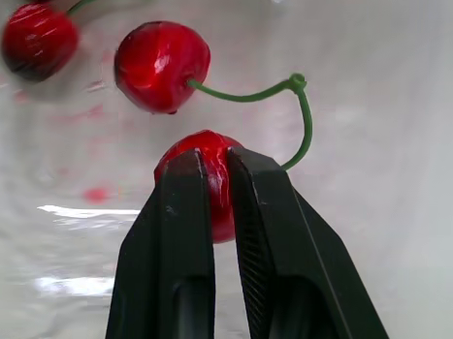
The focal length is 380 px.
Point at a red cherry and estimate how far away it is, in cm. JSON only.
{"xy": [162, 54], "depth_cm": 11.5}
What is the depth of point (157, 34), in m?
0.117
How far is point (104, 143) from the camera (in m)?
0.177
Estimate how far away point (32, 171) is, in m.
0.176
